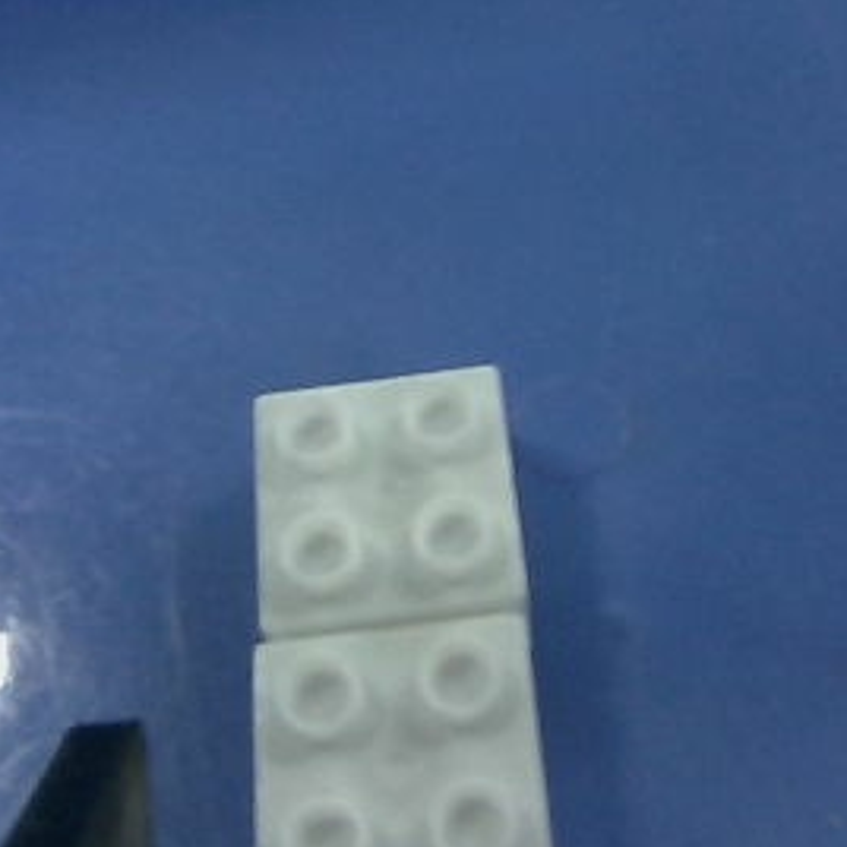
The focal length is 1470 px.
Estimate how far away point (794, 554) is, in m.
0.197
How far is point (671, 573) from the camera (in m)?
0.197
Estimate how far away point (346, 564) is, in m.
0.178
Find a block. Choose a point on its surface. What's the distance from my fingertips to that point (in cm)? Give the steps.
Where the fingertips would meet: pixel (588, 750), depth ≈ 16.0 cm
Block: pixel (399, 760), depth ≈ 16.7 cm
Forward = object depth - fingertip depth = 16.7 - 16.0 = 0.7 cm
Right of the fingertips ≈ -2.1 cm
Down from the fingertips ≈ 0.3 cm
Distance = sqrt(forward^2 + right^2 + down^2) = sqrt(0.7^2 + (-2.1)^2 + 0.3^2) = 2.2 cm
